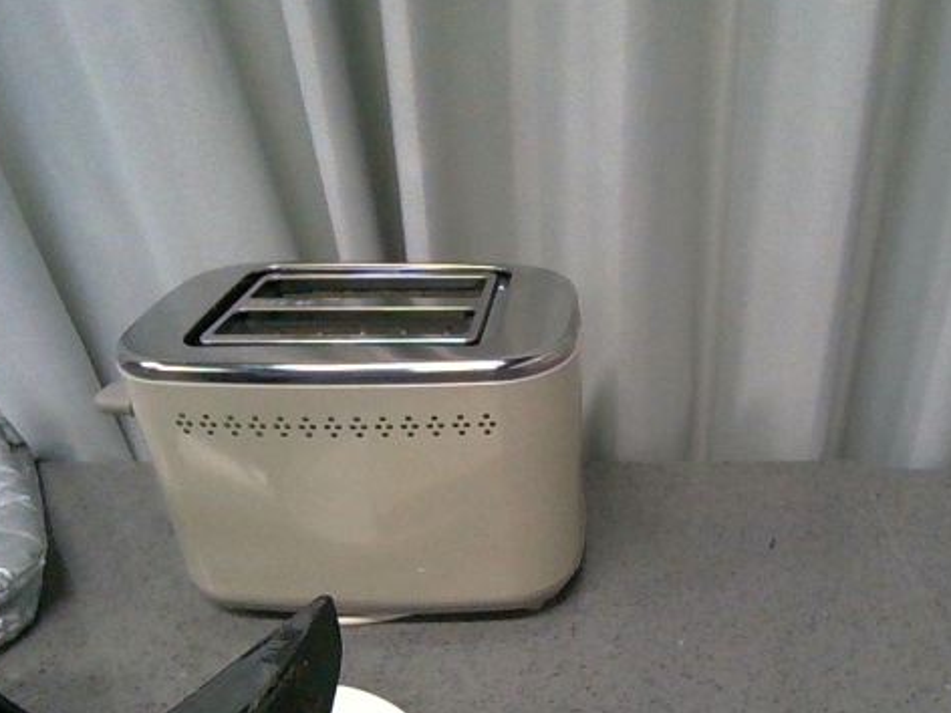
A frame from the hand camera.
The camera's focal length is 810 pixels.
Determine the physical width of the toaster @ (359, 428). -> 236 mm.
